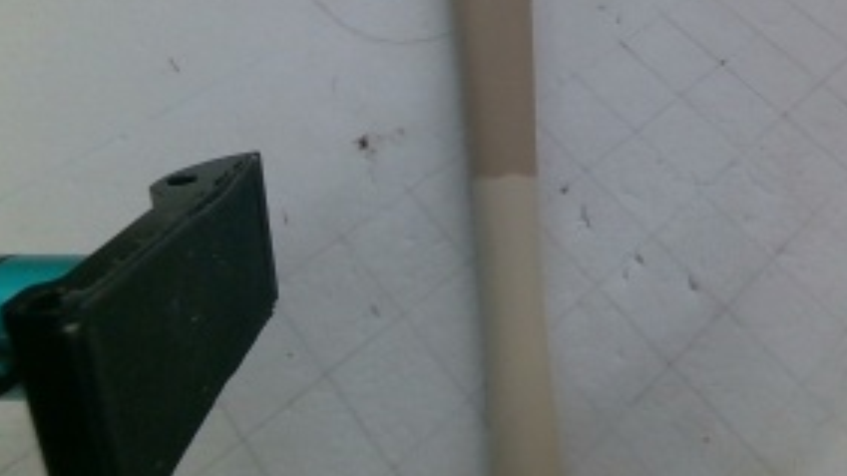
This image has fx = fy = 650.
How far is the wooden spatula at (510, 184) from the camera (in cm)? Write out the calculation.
Actual size ≈ 1.6 cm
Opposite edges: (472, 187), (538, 182)
Size in the image = √((538 - 472)² + (187 - 182)²) = 66 px
Depth = focal length · actual size / size in the image = 650 · 1.6 / 66 = 15.8 cm
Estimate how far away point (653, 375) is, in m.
0.140
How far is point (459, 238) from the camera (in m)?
0.151
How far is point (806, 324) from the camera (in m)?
0.150
